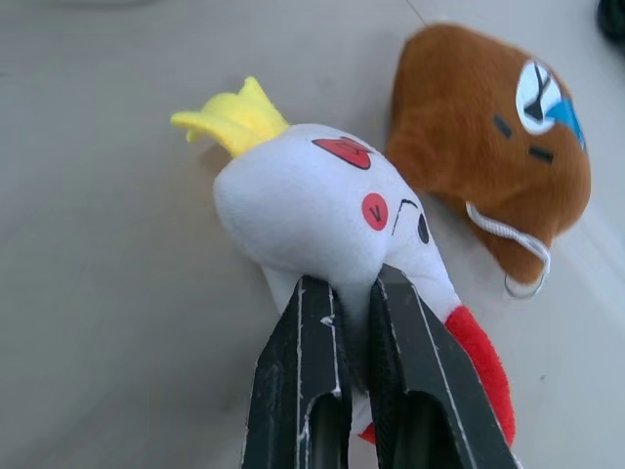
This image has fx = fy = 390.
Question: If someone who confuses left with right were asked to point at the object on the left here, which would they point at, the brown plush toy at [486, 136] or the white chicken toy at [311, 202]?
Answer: the brown plush toy

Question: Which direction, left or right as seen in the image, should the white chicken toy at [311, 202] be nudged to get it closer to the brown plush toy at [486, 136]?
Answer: right

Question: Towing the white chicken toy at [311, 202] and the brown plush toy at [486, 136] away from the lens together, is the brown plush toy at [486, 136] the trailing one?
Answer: no

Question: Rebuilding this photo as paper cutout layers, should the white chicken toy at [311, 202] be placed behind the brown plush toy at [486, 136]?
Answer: no

